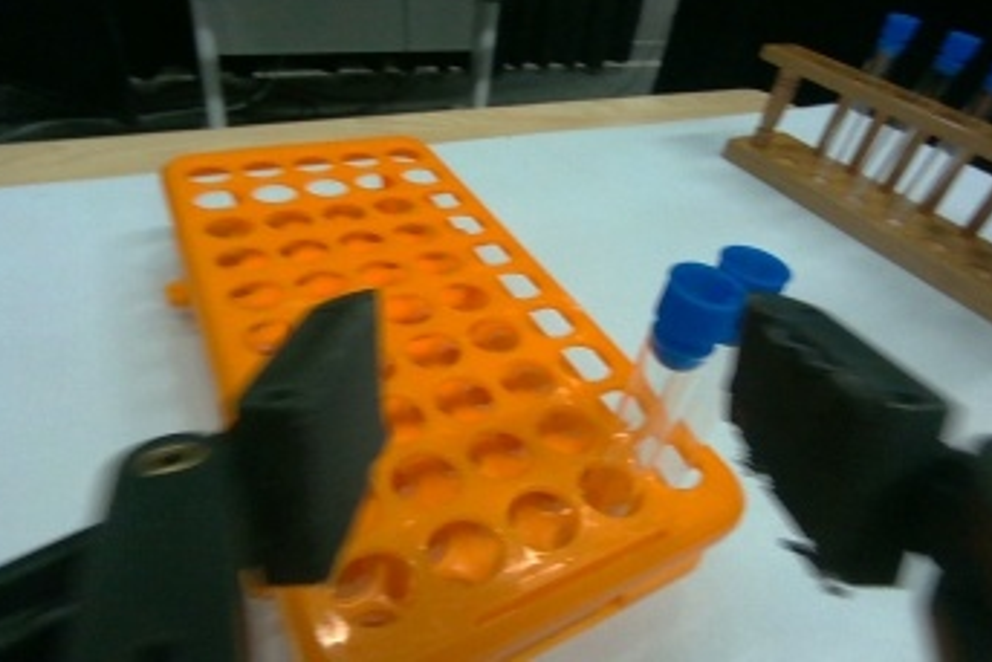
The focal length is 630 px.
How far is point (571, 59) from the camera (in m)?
2.549
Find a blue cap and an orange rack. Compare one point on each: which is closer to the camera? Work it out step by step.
Blue cap: pixel (698, 310), depth ≈ 12.1 cm
Orange rack: pixel (516, 533), depth ≈ 15.7 cm
Compare the depths: 12.1 < 15.7
Closer: blue cap
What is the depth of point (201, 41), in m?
1.469
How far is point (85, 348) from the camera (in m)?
0.245
